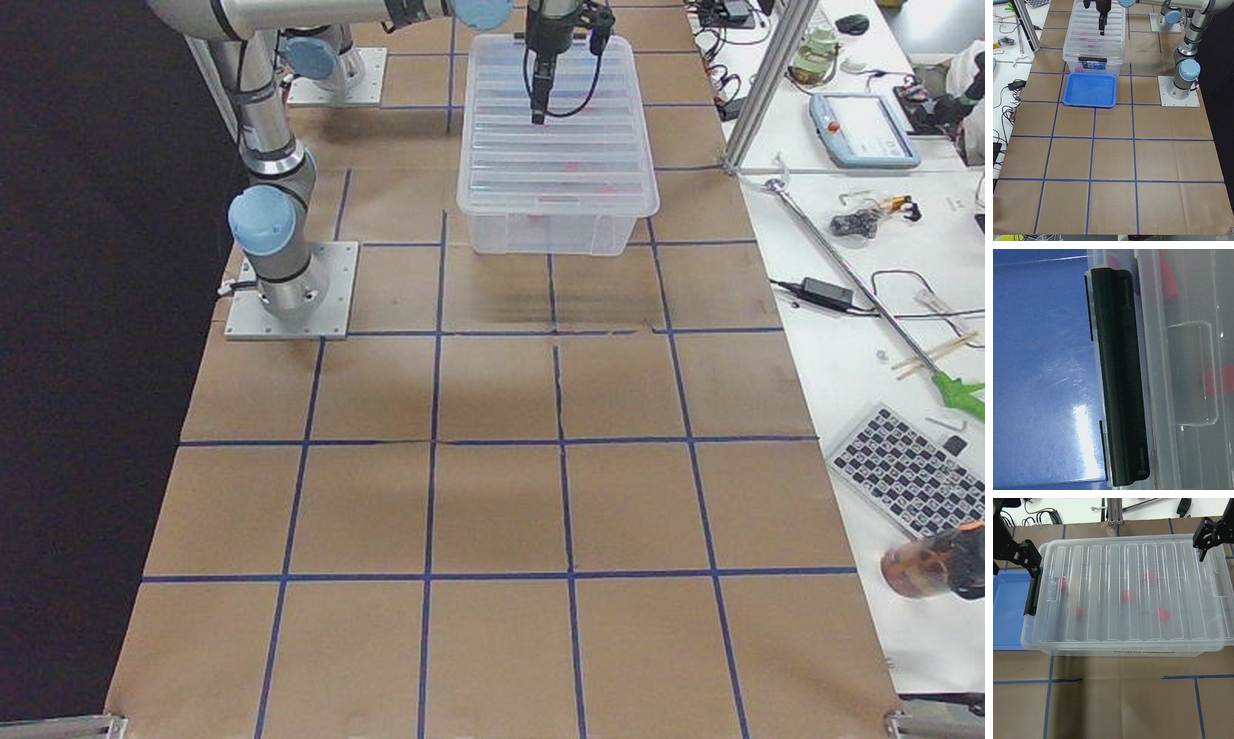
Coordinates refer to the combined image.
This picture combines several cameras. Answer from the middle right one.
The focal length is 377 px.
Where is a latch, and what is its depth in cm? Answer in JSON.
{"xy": [1122, 378], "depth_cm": 31.1}
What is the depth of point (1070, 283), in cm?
47.0
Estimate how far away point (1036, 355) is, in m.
0.482
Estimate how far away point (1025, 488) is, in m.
0.500
